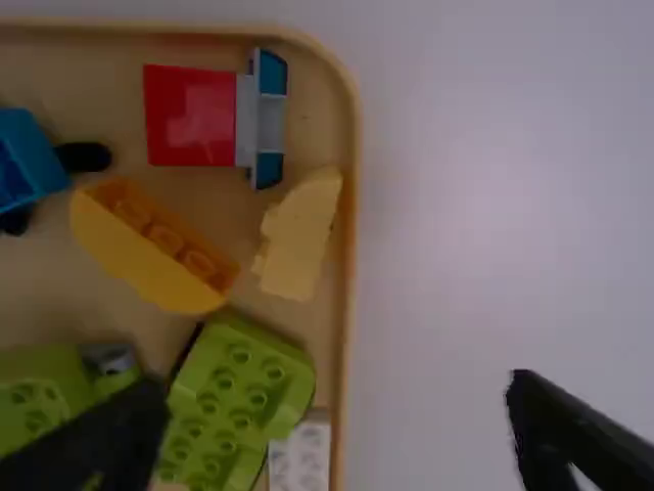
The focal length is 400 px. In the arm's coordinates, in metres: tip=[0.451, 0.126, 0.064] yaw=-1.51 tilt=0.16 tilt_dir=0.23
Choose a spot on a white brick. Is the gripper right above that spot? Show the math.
White brick: pixel (299, 455)
Where the gripper would land: (342, 273)
Gap right in the picture ≈ -0.021 m
Gap up in the picture ≈ -0.097 m
Picture right, in the arm's axes = (cos(yaw), sin(yaw)) = (cos(-1.51), sin(-1.51)) = (0.061, -0.998)
Picture up, in the arm's axes = (-sin(yaw), cos(yaw)) = (0.998, 0.061)
Move = gap right * picture right + gap up * picture up = -0.021 * (0.061, -0.998) + (-0.097) * (0.998, 0.061) = (-0.098, 0.015) m
Goal = tip + move = (0.451, 0.126) + (-0.098, 0.015) = (0.353, 0.141) m
Distance to move = sqrt((-0.098)^2 + 0.015^2) = 0.099 m
Lined up (within 0.02 m)? 0.099 >= 0.02, so no
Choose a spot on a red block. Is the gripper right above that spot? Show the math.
Red block: pixel (191, 116)
Where the gripper would land: (342, 273)
Gap right in the picture ≈ -0.048 m
Gap up in the picture ≈ 0.064 m
Picture right, in the arm's axes = (cos(yaw), sin(yaw)) = (cos(-1.51), sin(-1.51)) = (0.061, -0.998)
Picture up, in the arm's axes = (-sin(yaw), cos(yaw)) = (0.998, 0.061)
Move = gap right * picture right + gap up * picture up = -0.048 * (0.061, -0.998) + 0.064 * (0.998, 0.061) = (0.061, 0.052) m
Goal = tip + move = (0.451, 0.126) + (0.061, 0.052) = (0.512, 0.178) m
Distance to move = sqrt(0.061^2 + 0.052^2) = 0.080 m
Lined up (within 0.02 m)? 0.080 >= 0.02, so no
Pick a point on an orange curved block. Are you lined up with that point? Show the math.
Orange curved block: pixel (153, 246)
Where the gripper would land: (342, 273)
Gap right in the picture ≈ -0.065 m
Gap up in the picture ≈ 0.021 m
Picture right, in the arm's axes = (cos(yaw), sin(yaw)) = (cos(-1.51), sin(-1.51)) = (0.061, -0.998)
Picture up, in the arm's axes = (-sin(yaw), cos(yaw)) = (0.998, 0.061)
Move = gap right * picture right + gap up * picture up = -0.065 * (0.061, -0.998) + 0.021 * (0.998, 0.061) = (0.017, 0.066) m
Goal = tip + move = (0.451, 0.126) + (0.017, 0.066) = (0.468, 0.192) m
Distance to move = sqrt(0.017^2 + 0.066^2) = 0.068 m
Lined up (within 0.02 m)? 0.068 >= 0.02, so no
